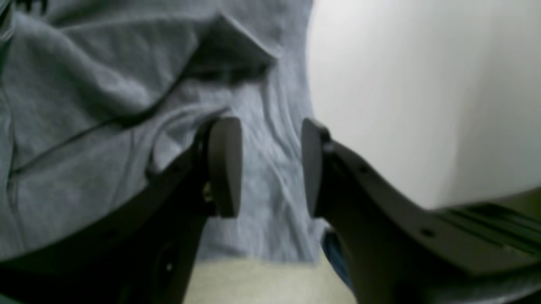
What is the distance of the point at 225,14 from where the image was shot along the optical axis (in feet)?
0.549

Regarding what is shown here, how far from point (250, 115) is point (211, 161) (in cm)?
11.5

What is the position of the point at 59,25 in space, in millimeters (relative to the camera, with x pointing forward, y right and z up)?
(157, -146, 87)

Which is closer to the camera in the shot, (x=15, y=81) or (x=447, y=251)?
(x=447, y=251)

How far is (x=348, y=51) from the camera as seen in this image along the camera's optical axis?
20.8cm

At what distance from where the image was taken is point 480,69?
0.241m

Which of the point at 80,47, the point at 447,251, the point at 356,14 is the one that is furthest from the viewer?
the point at 356,14

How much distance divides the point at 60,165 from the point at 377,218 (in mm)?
203

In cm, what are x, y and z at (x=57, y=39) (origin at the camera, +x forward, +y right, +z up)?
(14.3, -13.4, 7.1)

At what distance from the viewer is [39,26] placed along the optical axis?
5.61 inches

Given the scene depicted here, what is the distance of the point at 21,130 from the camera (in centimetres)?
15.9

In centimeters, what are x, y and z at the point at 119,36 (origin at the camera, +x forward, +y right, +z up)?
(15.0, -9.9, 7.5)

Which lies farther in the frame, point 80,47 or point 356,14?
point 356,14

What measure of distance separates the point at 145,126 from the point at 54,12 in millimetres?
96

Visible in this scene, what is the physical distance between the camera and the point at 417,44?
0.222 metres

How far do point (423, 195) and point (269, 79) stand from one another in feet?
0.652

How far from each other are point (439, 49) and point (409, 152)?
0.106 m

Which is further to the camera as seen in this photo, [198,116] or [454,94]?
[454,94]

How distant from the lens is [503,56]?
0.809 feet

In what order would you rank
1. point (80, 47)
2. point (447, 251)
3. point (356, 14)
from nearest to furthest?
point (447, 251) < point (80, 47) < point (356, 14)

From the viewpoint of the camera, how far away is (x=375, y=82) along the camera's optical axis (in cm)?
21.7

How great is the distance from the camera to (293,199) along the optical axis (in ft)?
0.658

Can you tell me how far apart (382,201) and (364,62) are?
0.609 ft
